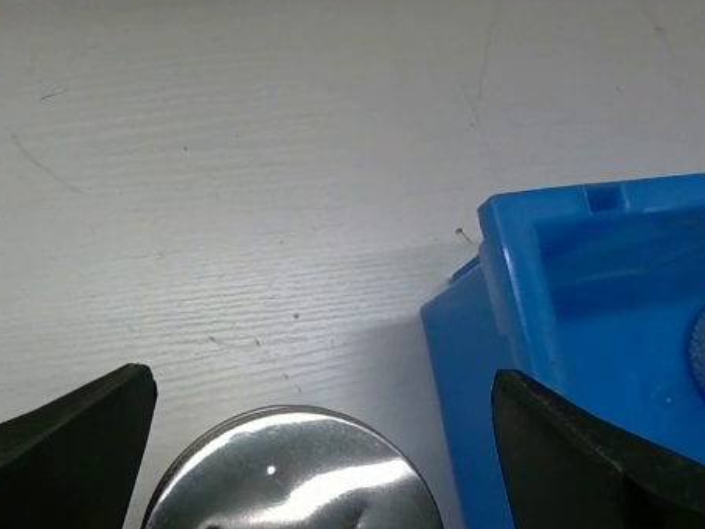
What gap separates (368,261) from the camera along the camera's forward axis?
0.281m

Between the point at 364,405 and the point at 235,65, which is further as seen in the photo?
the point at 235,65

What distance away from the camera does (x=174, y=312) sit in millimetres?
257

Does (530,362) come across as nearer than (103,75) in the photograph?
Yes

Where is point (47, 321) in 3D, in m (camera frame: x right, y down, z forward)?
(-0.125, 0.024, 0.246)

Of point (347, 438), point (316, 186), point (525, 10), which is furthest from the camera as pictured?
point (525, 10)

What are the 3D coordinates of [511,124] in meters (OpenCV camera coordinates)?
(0.080, -0.070, 0.316)

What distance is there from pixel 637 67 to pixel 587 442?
0.307 metres

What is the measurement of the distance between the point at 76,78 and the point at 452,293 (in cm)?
19.2

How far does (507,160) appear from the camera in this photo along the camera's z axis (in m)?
0.310

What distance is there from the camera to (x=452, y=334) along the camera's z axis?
24.5 centimetres

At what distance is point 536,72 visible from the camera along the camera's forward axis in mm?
327

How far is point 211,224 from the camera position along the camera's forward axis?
271mm

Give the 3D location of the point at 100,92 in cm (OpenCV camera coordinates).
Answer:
(-11.3, -7.7, 27.7)

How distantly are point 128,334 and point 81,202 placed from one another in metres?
0.061

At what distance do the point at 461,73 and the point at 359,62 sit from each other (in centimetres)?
5.3

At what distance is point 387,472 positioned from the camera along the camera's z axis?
0.112m

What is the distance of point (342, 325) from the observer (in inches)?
10.66

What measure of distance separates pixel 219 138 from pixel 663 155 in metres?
0.231

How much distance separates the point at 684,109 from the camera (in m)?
0.341

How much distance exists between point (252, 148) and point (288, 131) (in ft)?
0.063

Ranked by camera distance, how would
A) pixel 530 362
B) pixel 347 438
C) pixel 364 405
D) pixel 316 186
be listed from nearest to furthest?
1. pixel 347 438
2. pixel 530 362
3. pixel 364 405
4. pixel 316 186

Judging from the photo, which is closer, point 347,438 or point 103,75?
point 347,438
